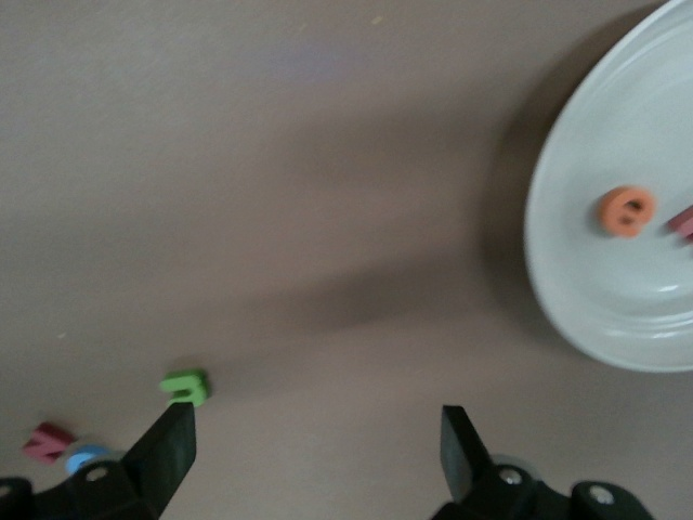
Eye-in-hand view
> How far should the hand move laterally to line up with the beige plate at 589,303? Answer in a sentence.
Measured left/right from the fingertips, the beige plate at 589,303 sits 14.7 centimetres to the right.
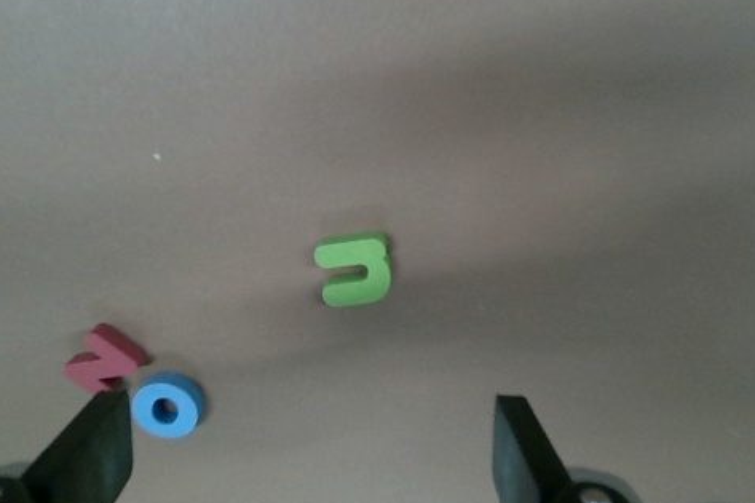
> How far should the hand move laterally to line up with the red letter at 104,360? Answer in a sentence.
Measured left/right from the fingertips, the red letter at 104,360 sits 8.2 centimetres to the left.
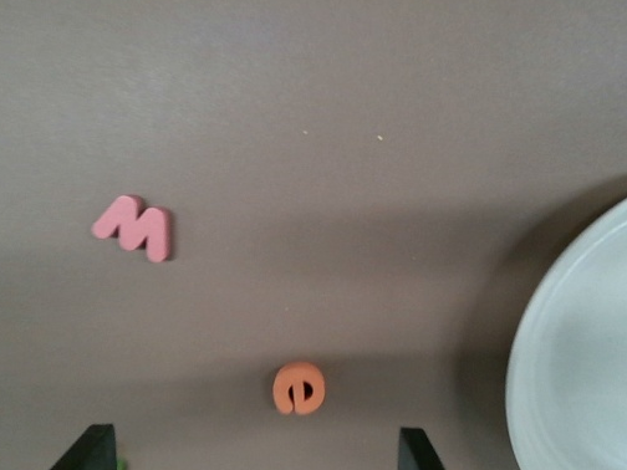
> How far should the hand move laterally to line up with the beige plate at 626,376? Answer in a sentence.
Measured left/right from the fingertips, the beige plate at 626,376 sits 17.2 centimetres to the right.
